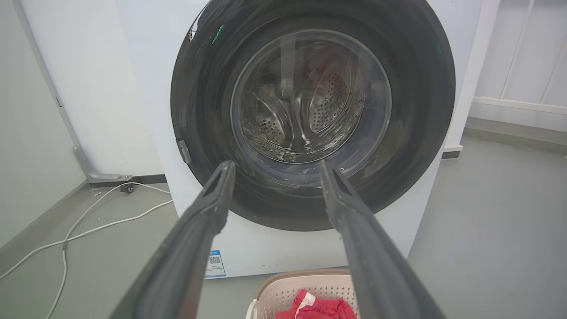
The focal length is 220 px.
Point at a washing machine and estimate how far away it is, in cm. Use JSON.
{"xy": [286, 83], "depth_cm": 42.4}
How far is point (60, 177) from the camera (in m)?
0.936
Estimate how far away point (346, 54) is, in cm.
38.7
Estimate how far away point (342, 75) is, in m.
0.422
